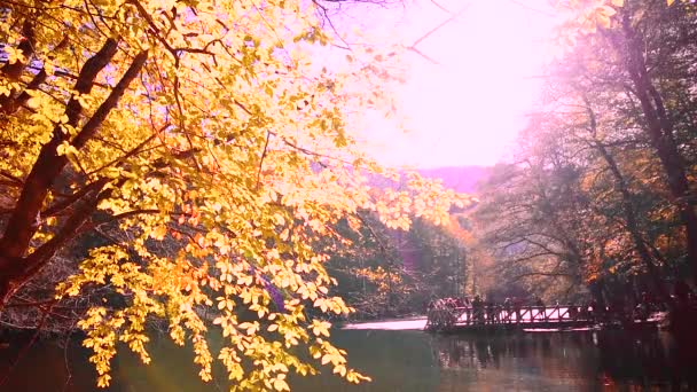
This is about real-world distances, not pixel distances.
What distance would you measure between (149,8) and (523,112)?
27.8m

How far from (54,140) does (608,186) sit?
24716mm

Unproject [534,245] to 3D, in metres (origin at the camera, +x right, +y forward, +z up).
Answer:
(13.21, 36.59, -3.54)

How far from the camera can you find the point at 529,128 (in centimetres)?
3036

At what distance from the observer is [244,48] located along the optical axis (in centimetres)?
385

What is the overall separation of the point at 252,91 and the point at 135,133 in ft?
6.05

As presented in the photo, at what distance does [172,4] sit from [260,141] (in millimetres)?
1306

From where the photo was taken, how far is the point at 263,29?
4.66 metres

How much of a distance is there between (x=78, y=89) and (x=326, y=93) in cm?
227

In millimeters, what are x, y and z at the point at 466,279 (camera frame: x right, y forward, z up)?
(14427, 63344, -10205)

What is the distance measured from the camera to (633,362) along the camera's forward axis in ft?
63.9

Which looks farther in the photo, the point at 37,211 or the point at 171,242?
the point at 171,242

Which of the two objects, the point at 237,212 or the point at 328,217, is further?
the point at 328,217

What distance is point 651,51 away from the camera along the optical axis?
21.1 m

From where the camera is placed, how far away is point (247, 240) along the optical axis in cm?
433

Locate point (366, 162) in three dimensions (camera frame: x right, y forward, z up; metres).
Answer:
(0.18, 5.27, 0.35)

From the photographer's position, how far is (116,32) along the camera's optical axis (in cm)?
388

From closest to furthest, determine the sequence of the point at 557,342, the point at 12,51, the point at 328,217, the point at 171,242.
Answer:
1. the point at 12,51
2. the point at 328,217
3. the point at 171,242
4. the point at 557,342

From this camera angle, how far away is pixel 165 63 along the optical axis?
13.0 feet

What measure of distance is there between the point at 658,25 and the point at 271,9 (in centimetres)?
2148

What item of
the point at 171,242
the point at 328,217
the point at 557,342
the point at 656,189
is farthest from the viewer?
the point at 557,342

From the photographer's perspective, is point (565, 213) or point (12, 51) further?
point (565, 213)

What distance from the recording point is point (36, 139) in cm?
508
